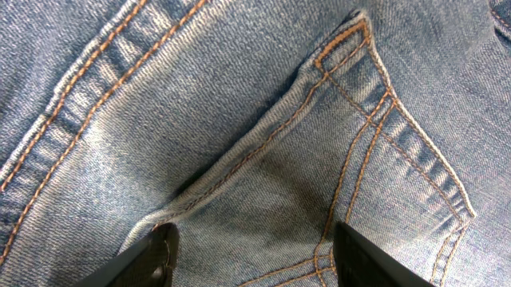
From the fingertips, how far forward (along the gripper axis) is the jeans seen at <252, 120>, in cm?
2.0 cm.
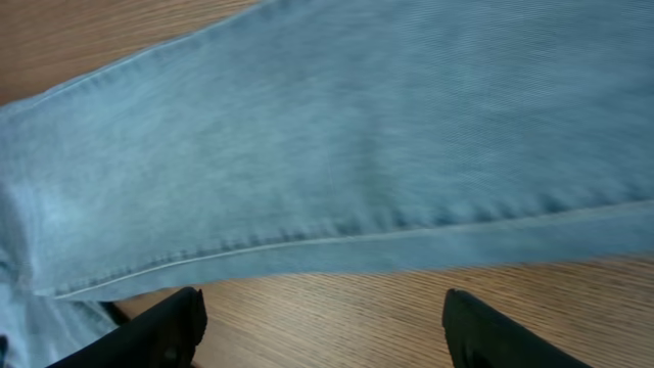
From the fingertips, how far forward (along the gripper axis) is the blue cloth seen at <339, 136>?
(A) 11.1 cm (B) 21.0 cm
A
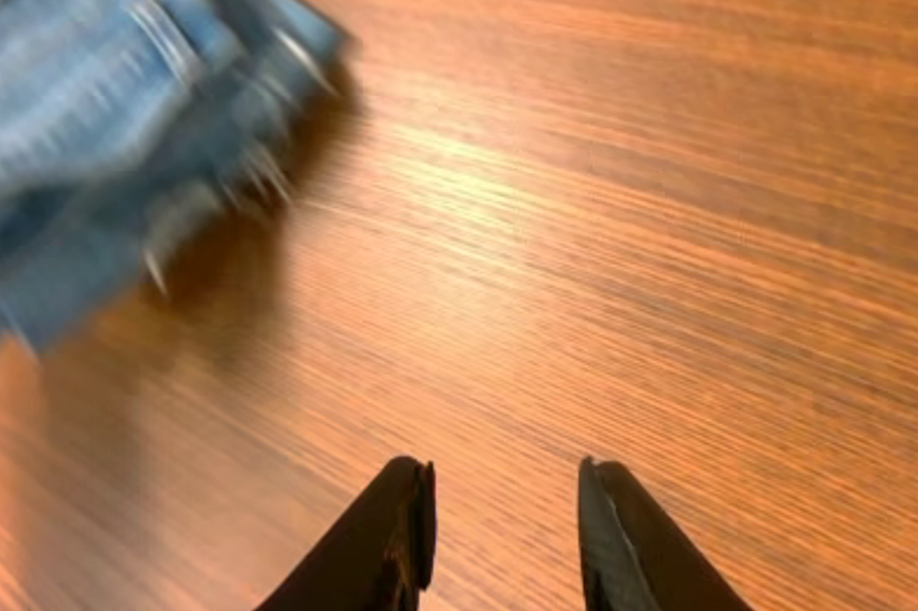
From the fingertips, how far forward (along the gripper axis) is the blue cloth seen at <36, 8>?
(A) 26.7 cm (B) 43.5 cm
A
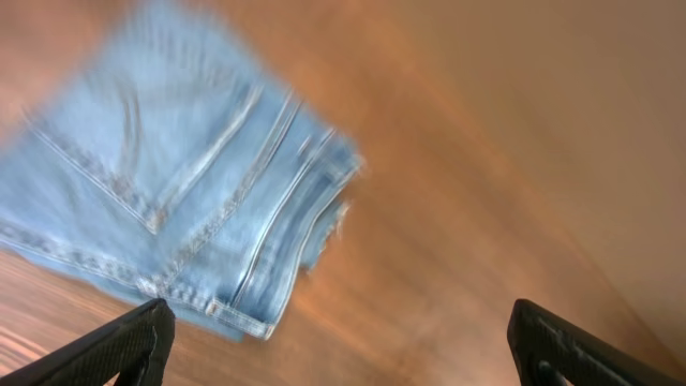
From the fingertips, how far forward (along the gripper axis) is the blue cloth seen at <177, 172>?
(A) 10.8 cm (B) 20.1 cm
B
